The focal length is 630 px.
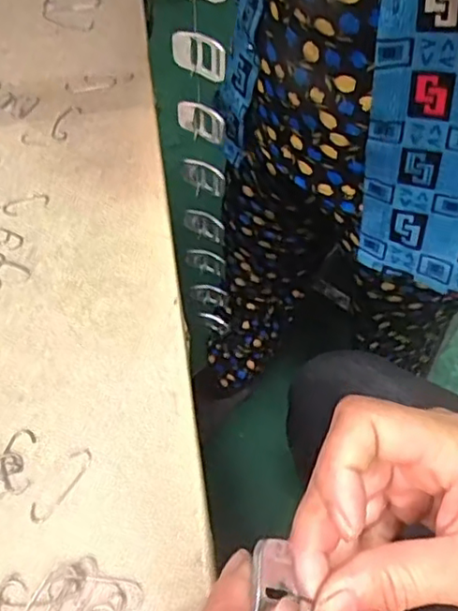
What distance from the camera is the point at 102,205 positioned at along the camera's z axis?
0.435 meters

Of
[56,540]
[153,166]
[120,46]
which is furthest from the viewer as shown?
[120,46]

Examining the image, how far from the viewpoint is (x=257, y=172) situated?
2.063 ft

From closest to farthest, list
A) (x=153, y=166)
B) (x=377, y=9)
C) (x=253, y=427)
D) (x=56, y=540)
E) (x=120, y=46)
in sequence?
(x=56, y=540)
(x=377, y=9)
(x=153, y=166)
(x=120, y=46)
(x=253, y=427)

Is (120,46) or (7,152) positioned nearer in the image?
(7,152)

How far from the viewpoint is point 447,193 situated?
0.469m

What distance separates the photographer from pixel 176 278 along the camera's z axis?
0.403m

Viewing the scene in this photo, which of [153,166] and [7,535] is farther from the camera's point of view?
[153,166]

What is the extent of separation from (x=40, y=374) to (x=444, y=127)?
1.012 feet

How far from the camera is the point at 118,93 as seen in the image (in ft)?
1.627

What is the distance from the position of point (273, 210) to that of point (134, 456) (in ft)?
1.256

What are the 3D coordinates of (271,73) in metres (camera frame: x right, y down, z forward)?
(0.033, -0.184, 0.486)

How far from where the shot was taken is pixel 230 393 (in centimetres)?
114.0

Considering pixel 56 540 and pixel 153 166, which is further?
pixel 153 166

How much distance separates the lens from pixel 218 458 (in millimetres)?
1145

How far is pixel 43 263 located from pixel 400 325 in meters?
0.461

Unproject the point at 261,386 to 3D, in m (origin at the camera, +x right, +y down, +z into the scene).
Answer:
(0.064, 0.154, 1.225)

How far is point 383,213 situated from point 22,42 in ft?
1.108

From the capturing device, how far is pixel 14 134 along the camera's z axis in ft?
1.550

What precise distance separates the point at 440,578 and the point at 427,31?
0.315 metres

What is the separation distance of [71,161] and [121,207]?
59mm

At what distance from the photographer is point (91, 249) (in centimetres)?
41.5

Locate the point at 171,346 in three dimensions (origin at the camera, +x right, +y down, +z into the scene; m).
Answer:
(-0.033, 0.023, 0.376)
